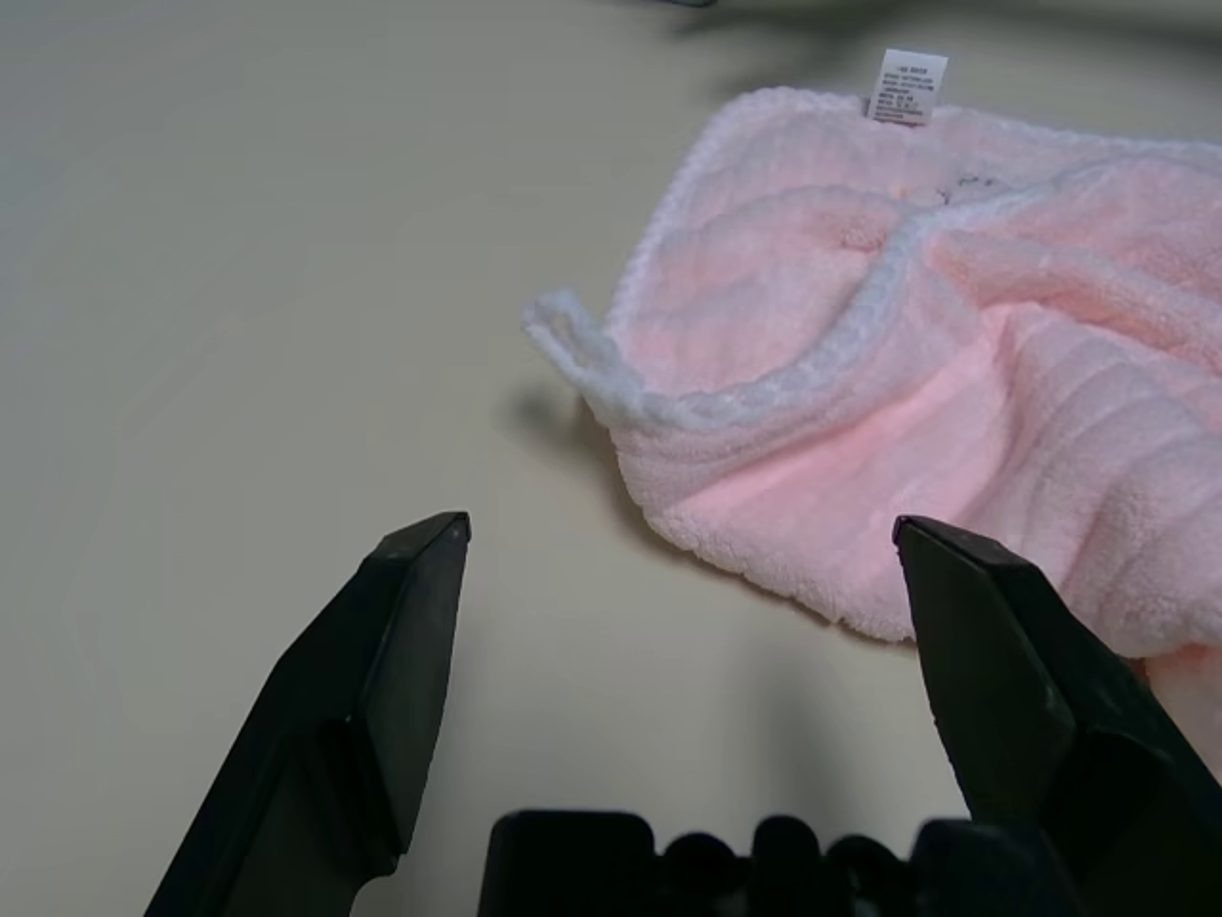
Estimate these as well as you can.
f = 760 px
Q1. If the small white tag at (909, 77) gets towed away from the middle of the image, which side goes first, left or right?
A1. right

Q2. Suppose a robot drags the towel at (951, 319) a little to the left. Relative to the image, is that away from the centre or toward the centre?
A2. toward the centre

